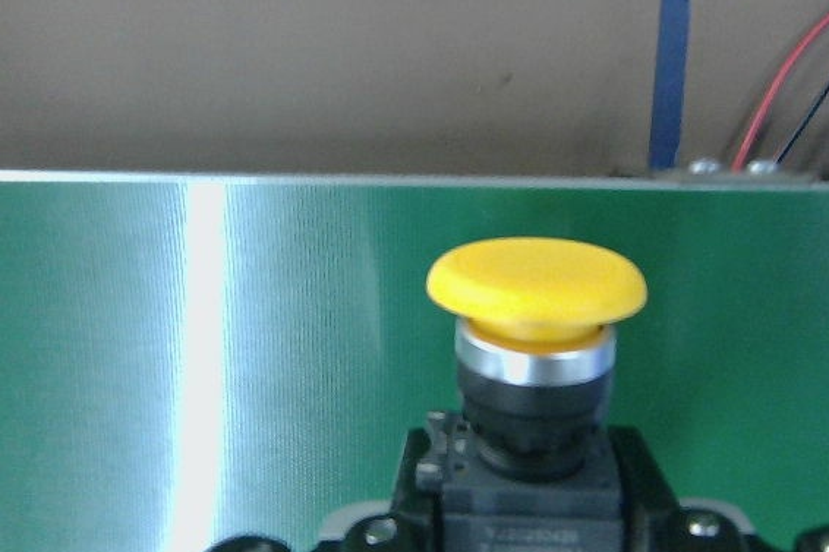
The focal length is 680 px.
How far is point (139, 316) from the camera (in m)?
0.17
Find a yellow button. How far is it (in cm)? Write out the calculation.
Pixel: (535, 295)
Edges: (429, 295), (645, 295)
Apparent size = 645 - 429 = 216 px
Physical size ≈ 4.3 cm
Depth = focal length * physical size / apparent size = 680 * 4.3 / 216 = 13.5 cm
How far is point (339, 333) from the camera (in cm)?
17.3
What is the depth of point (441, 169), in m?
0.24
